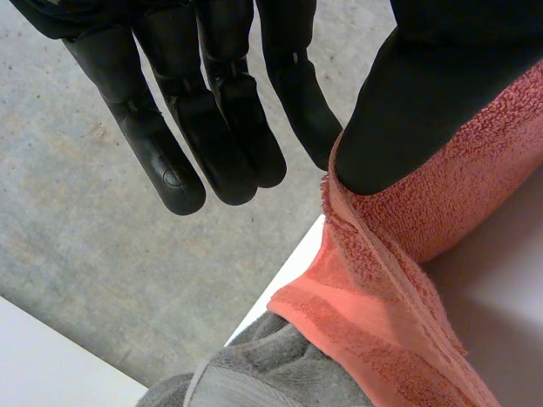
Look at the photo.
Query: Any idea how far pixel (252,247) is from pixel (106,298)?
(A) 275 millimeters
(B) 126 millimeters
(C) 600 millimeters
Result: (A) 275 millimeters
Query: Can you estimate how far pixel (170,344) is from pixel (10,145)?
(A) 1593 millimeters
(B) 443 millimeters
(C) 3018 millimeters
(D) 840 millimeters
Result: (B) 443 millimeters
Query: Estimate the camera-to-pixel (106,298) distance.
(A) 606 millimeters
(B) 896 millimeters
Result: (A) 606 millimeters
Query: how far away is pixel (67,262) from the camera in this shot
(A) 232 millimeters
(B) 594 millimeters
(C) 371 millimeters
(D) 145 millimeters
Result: (B) 594 millimeters
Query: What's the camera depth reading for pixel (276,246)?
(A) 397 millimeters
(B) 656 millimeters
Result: (B) 656 millimeters
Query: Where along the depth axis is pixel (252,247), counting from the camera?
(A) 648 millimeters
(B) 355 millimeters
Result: (A) 648 millimeters
